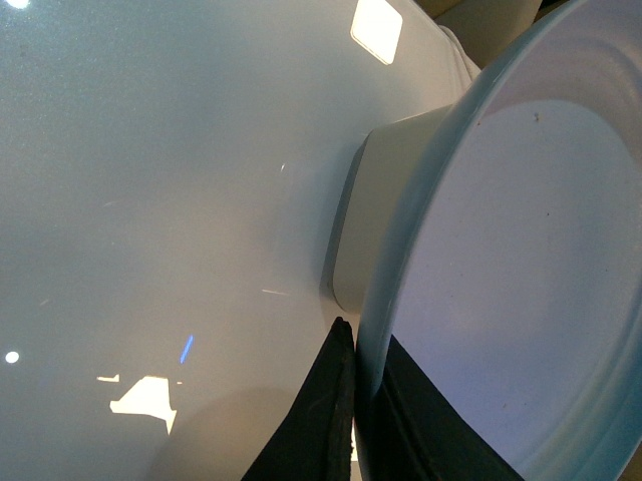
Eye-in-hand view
The camera depth at the spot at pixel [340, 111] is 509 mm.
The spot at pixel [288, 350] sits deeper in the scene than the spot at pixel [36, 177], by 138 mm.
Going straight from the spot at pixel [288, 350] to the spot at pixel [565, 389] covers 316 mm.
In this image, the depth of the spot at pixel [163, 224] is roughly 378 mm.
The vector from the spot at pixel [36, 177] to the spot at pixel [104, 279] has a length of 97 mm.
The distance from the camera to the spot at pixel [586, 203] comes out to 161 mm.
Seen from the camera, of the spot at pixel [104, 279] and the spot at pixel [565, 389] the further one is the spot at pixel [104, 279].
